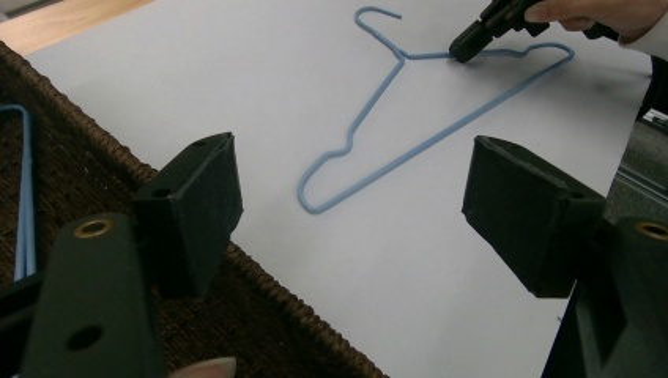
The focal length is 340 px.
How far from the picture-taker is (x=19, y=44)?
0.343 meters

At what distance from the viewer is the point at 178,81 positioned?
0.319 meters

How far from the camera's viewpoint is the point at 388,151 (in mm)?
301

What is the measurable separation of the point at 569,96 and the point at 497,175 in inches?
14.15

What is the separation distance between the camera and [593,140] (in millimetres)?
336

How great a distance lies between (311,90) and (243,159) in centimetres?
10.3

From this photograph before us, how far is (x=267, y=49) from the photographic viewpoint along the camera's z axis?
357 millimetres

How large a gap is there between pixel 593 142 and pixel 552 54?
13.6 cm

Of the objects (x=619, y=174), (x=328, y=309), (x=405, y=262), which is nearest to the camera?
(x=328, y=309)

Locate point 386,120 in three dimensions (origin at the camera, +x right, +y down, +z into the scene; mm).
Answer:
(51, -64, 321)

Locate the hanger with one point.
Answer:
(378, 96)

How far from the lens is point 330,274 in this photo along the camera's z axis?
235 mm

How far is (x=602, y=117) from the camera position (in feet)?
1.167

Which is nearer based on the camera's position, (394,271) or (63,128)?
(63,128)

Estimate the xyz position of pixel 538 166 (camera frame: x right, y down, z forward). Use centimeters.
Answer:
(5.1, -0.5, 8.4)

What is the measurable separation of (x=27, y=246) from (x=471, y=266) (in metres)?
0.300

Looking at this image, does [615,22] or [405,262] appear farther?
[615,22]

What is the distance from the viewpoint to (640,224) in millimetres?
72
